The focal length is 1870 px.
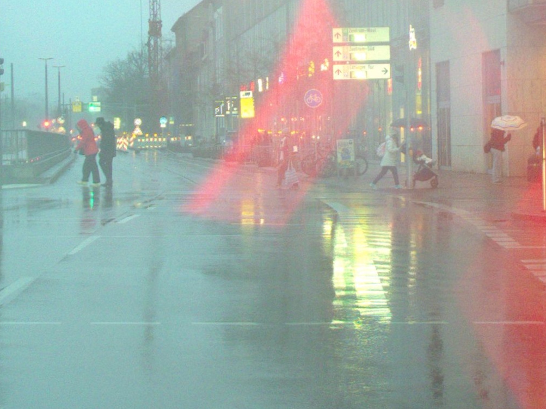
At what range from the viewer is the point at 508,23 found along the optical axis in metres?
57.1

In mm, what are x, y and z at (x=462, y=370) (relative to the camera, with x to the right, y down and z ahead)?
(5766, 5032, 57260)

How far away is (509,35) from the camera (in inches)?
2106

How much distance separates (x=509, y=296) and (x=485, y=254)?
4.75 feet

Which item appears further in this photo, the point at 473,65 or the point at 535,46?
the point at 473,65

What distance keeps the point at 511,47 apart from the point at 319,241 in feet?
29.3

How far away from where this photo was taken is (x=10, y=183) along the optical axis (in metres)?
46.3

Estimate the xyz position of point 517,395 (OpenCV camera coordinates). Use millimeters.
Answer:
(7408, 5760, 57019)

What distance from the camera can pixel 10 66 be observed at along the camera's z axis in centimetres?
4600

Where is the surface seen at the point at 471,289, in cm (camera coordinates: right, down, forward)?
(610, 257, 5764)

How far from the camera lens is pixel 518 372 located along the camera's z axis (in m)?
57.1

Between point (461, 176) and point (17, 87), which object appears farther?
point (461, 176)

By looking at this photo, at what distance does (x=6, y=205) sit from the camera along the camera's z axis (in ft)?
132

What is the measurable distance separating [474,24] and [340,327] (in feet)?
34.0

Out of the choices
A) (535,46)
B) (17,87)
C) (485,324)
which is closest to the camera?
(17,87)

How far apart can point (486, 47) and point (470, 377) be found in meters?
10.0

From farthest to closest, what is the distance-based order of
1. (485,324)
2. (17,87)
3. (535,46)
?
(485,324) > (535,46) > (17,87)

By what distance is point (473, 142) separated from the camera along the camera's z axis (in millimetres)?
58991

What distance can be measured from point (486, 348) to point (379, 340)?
128 inches

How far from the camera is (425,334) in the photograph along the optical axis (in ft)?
189

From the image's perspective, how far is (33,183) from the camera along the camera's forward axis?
152ft

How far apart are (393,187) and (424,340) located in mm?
10397

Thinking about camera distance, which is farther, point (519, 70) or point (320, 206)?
point (320, 206)
